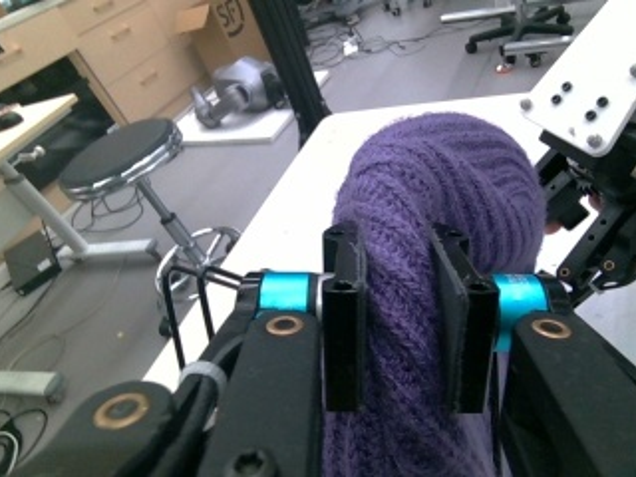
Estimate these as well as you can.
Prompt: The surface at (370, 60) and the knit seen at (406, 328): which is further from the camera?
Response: The surface at (370, 60)

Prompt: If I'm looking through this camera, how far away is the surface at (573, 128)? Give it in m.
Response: 0.197 m

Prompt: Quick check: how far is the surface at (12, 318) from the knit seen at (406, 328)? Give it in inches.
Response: 84.9 in

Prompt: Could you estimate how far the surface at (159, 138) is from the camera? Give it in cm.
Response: 111.2 cm

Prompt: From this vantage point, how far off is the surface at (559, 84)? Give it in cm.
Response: 20.4 cm

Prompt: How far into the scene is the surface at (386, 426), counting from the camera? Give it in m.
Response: 0.086 m

